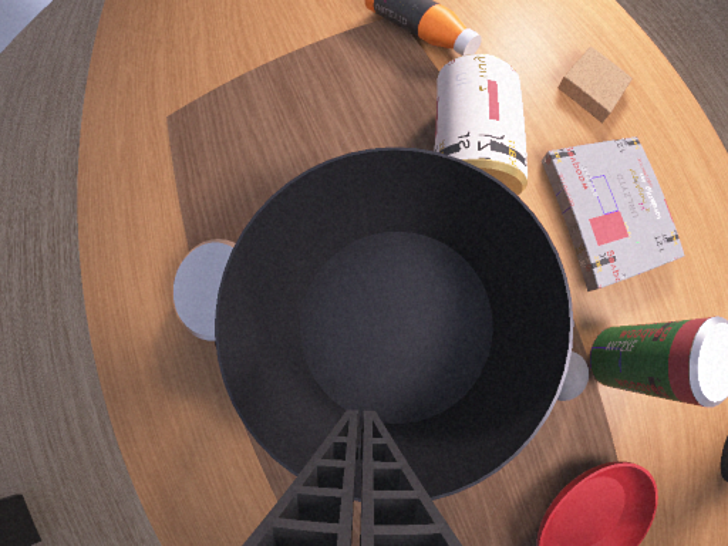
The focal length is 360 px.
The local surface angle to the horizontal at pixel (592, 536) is 1°.
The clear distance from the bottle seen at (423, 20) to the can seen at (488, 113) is 47 mm.
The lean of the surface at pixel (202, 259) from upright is 90°.
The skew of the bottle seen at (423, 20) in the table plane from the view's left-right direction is 47°.
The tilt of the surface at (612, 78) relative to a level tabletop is 0°.
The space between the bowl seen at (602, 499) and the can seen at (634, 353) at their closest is 62 mm.
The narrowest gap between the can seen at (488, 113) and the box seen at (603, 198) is 32 mm.
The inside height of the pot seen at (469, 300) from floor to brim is 95 mm.
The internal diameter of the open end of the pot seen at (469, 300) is 202 mm.
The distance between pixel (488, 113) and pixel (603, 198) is 136 mm.
